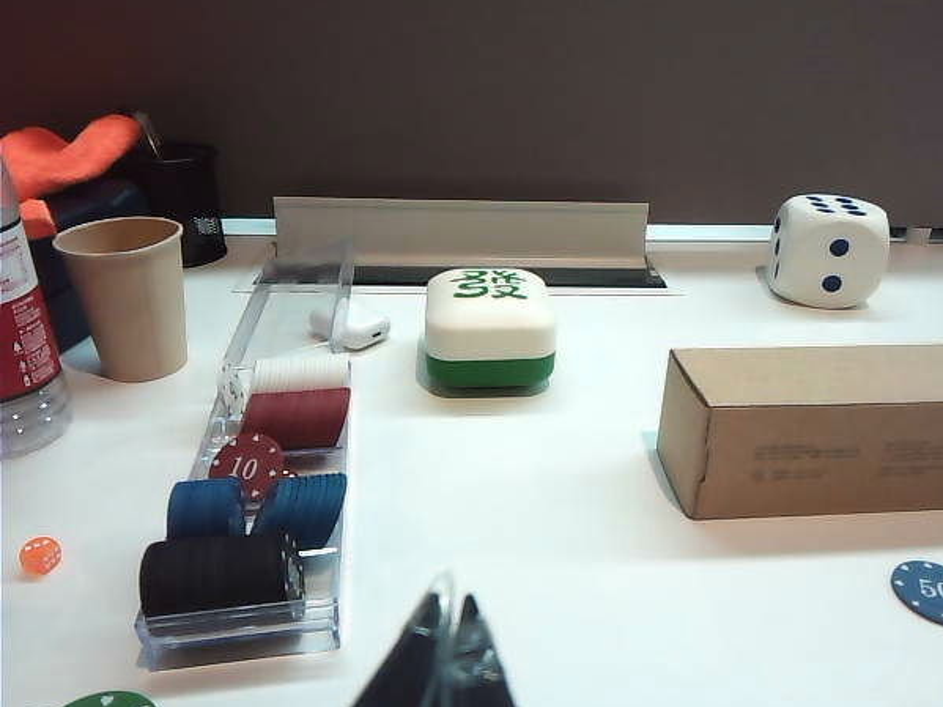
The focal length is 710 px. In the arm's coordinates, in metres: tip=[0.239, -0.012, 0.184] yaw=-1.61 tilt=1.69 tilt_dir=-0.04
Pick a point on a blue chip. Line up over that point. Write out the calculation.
Blue chip: at (932, 591)
Spot straight below the gripper: below the image
Gap right in the image ≈ 0.196 m
Gap up in the image ≈ 0.188 m
Image right, in the arm's axes = (cos(yaw), sin(yaw)) = (cos(-1.61), sin(-1.61)) = (-0.039, -0.999)
Image up, in the arm's axes = (-sin(yaw), cos(yaw)) = (0.999, -0.039)
Move = gap right × image right + gap up × image up = 0.196 × (-0.039, -0.999) + 0.188 × (0.999, -0.039) = (0.180, -0.203) m
Target = tip + move = (0.239, -0.012) + (0.180, -0.203) = (0.419, -0.215) m
Distance to move = √(0.180² + (-0.203)²) = 0.271 m
Already lined up (within 0.02 m)? 0.271 ≥ 0.02, so no
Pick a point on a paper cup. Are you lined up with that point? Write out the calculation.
Paper cup: at (123, 260)
Spot straight below the gripper: below the image
Gap right in the image ≈ -0.232 m
Gap up in the image ≈ 0.344 m
Image right, in the arm's axes = (cos(yaw), sin(yaw)) = (cos(-1.61), sin(-1.61)) = (-0.039, -0.999)
Image up, in the arm's axes = (-sin(yaw), cos(yaw)) = (0.999, -0.039)
Move = gap right × image right + gap up × image up = -0.232 × (-0.039, -0.999) + 0.344 × (0.999, -0.039) = (0.353, 0.218) m
Target = tip + move = (0.239, -0.012) + (0.353, 0.218) = (0.592, 0.206) m
Distance to move = √(0.353² + 0.218²) = 0.415 m
Lined up (within 0.02 m)? 0.415 ≥ 0.02, so no
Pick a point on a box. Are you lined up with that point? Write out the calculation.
Box: at (824, 429)
Spot straight below the gripper: below the image
Gap right in the image ≈ 0.158 m
Gap up in the image ≈ 0.238 m
Image right, in the arm's axes = (cos(yaw), sin(yaw)) = (cos(-1.61), sin(-1.61)) = (-0.039, -0.999)
Image up, in the arm's axes = (-sin(yaw), cos(yaw)) = (0.999, -0.039)
Move = gap right × image right + gap up × image up = 0.158 × (-0.039, -0.999) + 0.238 × (0.999, -0.039) = (0.232, -0.167) m
Target = tip + move = (0.239, -0.012) + (0.232, -0.167) = (0.471, -0.179) m
Distance to move = √(0.232² + (-0.167)²) = 0.286 m
Lined up (within 0.02 m)? 0.286 ≥ 0.02, so no
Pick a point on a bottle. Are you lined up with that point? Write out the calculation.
Bottle: at (33, 381)
Spot straight below the gripper: below the image
Gap right in the image ≈ -0.258 m
Gap up in the image ≈ 0.280 m
Image right, in the arm's axes = (cos(yaw), sin(yaw)) = (cos(-1.61), sin(-1.61)) = (-0.039, -0.999)
Image up, in the arm's axes = (-sin(yaw), cos(yaw)) = (0.999, -0.039)
Move = gap right × image right + gap up × image up = -0.258 × (-0.039, -0.999) + 0.280 × (0.999, -0.039) = (0.290, 0.247) m
Target = tip + move = (0.239, -0.012) + (0.290, 0.247) = (0.529, 0.235) m
Distance to move = √(0.290² + 0.247²) = 0.381 m
Lined up (within 0.02 m)? 0.381 ≥ 0.02, so no
